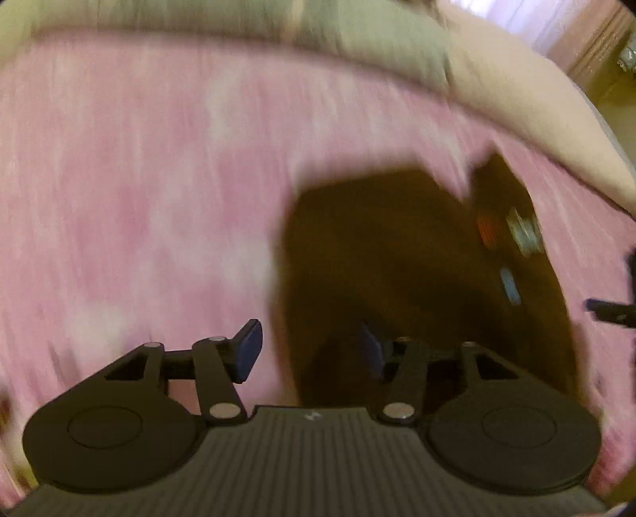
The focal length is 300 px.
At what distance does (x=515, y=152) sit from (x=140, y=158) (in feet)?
1.921

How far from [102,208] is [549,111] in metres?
0.757

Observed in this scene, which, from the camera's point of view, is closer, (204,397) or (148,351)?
(204,397)

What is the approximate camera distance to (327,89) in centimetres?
34.6

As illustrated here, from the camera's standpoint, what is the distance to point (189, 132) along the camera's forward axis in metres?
0.273

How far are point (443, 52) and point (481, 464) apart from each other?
1.738ft

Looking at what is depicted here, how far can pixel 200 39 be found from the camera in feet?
1.110

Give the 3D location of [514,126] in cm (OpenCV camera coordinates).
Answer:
(38.0, -25.2, 42.9)

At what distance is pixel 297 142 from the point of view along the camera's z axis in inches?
11.58

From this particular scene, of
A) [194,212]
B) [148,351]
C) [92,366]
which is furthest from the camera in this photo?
[194,212]

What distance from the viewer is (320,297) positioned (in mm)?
224

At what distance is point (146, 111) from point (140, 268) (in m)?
0.201

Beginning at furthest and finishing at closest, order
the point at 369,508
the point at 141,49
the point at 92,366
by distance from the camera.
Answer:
1. the point at 141,49
2. the point at 92,366
3. the point at 369,508

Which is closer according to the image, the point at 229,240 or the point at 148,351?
the point at 148,351

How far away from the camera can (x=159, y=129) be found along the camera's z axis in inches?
10.72

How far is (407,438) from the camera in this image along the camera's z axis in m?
0.051

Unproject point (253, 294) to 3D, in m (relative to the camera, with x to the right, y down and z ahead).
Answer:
(-0.047, 0.028, 0.220)

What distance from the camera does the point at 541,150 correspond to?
0.454 meters

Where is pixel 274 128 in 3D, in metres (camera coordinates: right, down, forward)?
(-0.044, -0.140, 0.296)

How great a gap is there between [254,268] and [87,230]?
16.8cm

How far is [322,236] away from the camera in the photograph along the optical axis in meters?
0.246

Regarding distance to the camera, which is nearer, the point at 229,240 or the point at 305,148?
the point at 229,240

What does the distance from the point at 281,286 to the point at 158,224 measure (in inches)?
4.77
